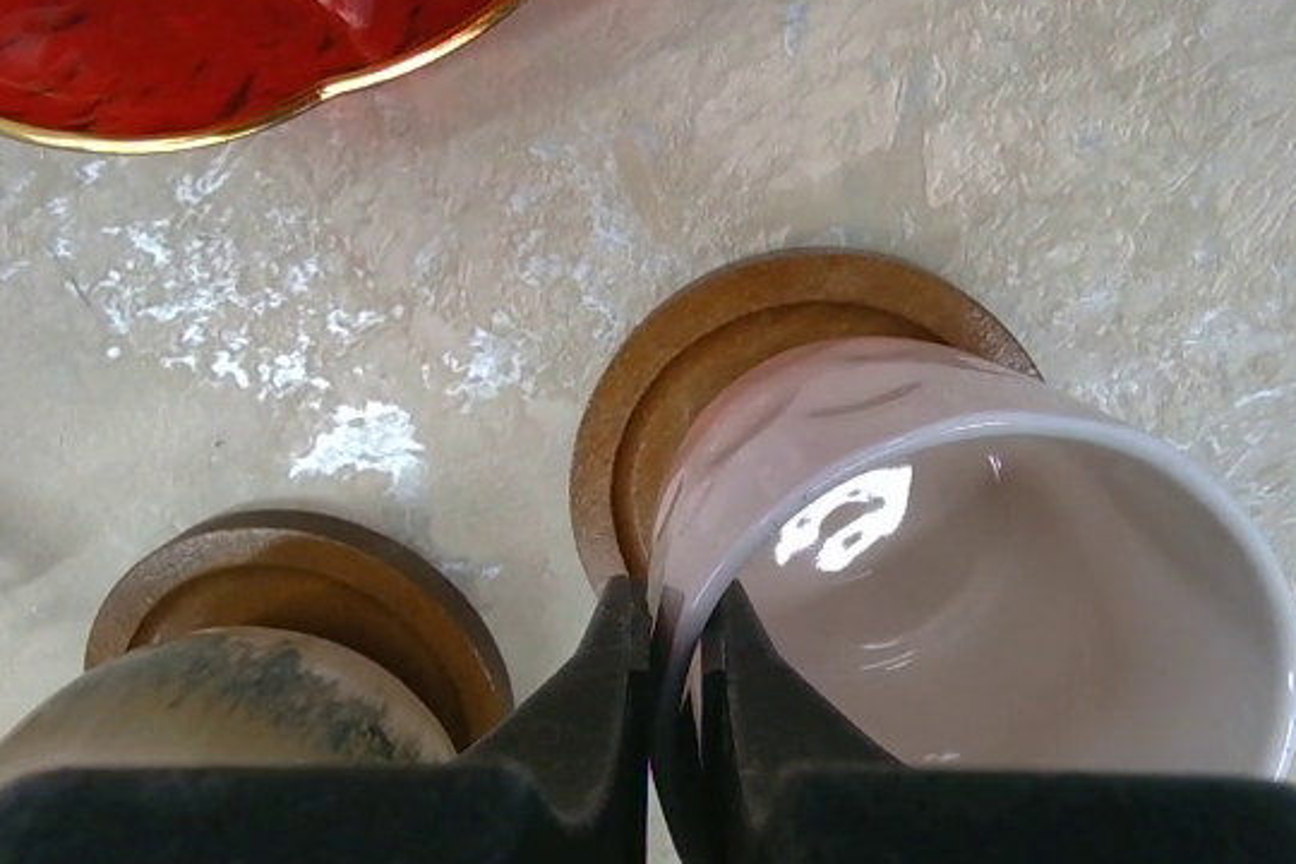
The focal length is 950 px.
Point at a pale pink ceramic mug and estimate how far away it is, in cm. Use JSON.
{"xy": [994, 570], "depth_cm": 19.2}
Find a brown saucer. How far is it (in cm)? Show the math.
Pixel: (313, 574)
Edge pixels: (128, 573), (500, 657)
Apparent size = √((500 − 128)² + (657 − 573)²) = 381 px
Actual size ≈ 9.3 cm
Distance from the camera = focal length × actual size ÷ apparent size = 950 × 9.3 ÷ 381 = 23.2 cm
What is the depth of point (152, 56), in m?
0.180
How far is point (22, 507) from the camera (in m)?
0.234
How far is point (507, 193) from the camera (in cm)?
20.2
